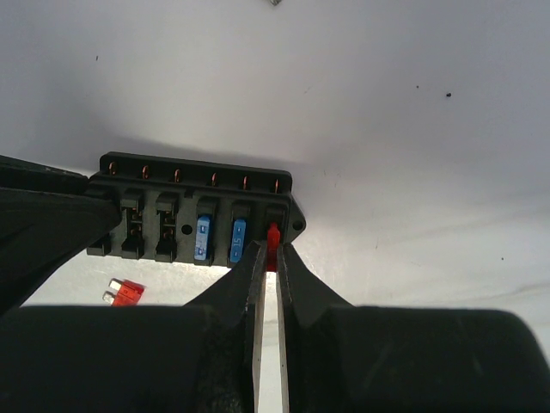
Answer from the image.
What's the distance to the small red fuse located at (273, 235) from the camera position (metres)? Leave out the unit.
0.149
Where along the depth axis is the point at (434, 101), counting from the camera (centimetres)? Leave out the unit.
16.6
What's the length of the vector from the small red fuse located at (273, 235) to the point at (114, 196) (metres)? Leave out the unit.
0.075
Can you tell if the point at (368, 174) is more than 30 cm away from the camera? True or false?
false
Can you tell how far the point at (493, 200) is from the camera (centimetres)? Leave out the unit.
18.5
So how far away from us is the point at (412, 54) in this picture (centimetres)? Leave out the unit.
15.9
